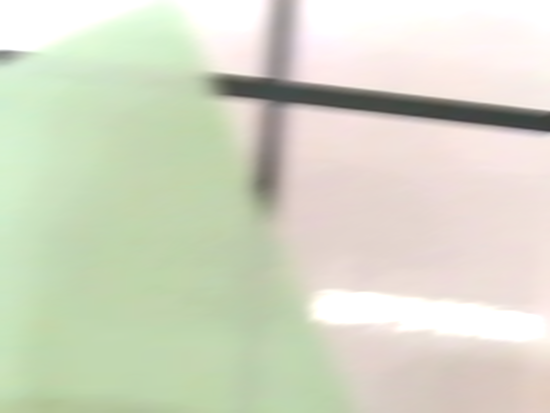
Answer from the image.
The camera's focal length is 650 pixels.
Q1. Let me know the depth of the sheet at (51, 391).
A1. 11.7 cm

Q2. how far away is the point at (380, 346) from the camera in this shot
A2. 12.0 cm

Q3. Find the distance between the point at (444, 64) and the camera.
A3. 12.4 cm

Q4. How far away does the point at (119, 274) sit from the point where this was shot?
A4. 11.9 cm

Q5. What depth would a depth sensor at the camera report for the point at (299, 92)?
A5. 12.2 cm

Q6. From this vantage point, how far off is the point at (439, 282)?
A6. 12.1 cm

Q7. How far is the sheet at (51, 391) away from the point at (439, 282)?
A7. 7.5 cm

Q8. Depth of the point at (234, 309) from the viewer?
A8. 11.9 cm

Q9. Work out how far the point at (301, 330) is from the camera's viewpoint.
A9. 12.0 cm

